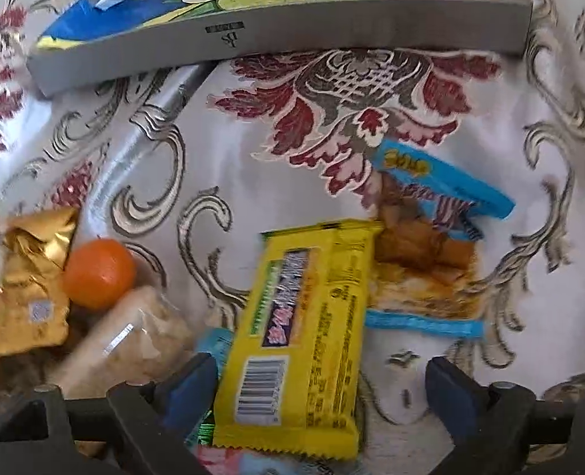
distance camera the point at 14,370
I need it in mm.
roughly 198 mm

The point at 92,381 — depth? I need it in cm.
roughly 15.9 cm

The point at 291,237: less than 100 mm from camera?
no

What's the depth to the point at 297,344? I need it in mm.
roughly 156 mm

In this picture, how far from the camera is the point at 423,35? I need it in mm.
roughly 222 mm

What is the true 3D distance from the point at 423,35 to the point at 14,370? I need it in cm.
roughly 30.5 cm

